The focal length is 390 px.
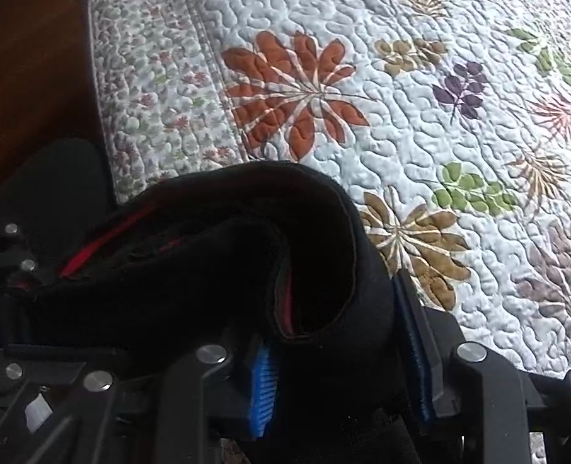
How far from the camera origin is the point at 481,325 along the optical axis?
35.1 cm

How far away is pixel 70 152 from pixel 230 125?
0.204 meters

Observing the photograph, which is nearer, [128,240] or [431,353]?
[431,353]

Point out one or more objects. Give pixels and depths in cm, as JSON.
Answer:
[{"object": "quilt", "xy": [403, 66], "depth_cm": 41.2}, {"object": "pants", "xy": [239, 256], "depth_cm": 11.0}]

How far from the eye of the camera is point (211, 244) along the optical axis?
4.38 inches

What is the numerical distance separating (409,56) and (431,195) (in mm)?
177

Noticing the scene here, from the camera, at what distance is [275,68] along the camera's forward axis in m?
0.417

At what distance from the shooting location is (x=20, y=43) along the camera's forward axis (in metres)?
1.031

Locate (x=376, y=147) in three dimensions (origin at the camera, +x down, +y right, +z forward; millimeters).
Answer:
(-89, 95, 393)

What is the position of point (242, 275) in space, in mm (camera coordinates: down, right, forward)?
(12, -13, 111)

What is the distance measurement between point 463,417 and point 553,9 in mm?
684

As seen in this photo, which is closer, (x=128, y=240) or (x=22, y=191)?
(x=128, y=240)

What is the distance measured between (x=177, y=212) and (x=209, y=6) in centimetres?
42.3

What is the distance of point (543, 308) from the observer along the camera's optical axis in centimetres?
34.9

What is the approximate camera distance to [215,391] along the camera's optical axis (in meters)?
0.077

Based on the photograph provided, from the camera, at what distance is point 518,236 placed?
368 millimetres

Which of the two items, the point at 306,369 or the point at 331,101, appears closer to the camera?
the point at 306,369

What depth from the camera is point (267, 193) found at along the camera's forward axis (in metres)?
0.114
